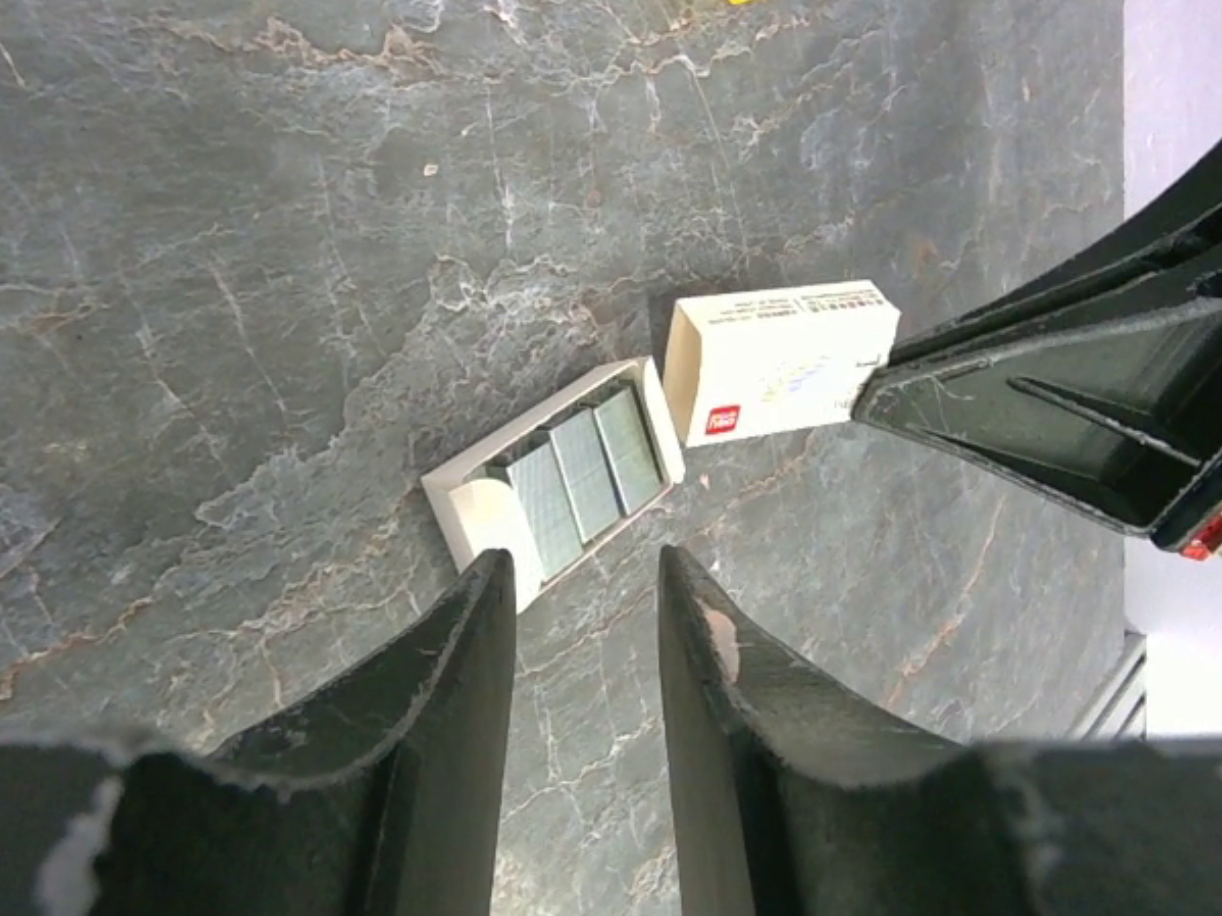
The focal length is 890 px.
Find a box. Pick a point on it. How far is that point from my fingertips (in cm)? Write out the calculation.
Where the fingertips would meet: pixel (583, 570), depth ≈ 14.9 cm
Box: pixel (776, 353), depth ≈ 20.7 cm
Forward = object depth − fingertip depth = 20.7 − 14.9 = 5.8 cm
Right of the fingertips ≈ 4.4 cm
Down from the fingertips ≈ -4.3 cm
Distance = √(forward² + right² + down²) = √(5.8² + 4.4² + (-4.3)²) = 8.5 cm
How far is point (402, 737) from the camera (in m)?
0.074
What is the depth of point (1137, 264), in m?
0.209
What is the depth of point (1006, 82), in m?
0.360
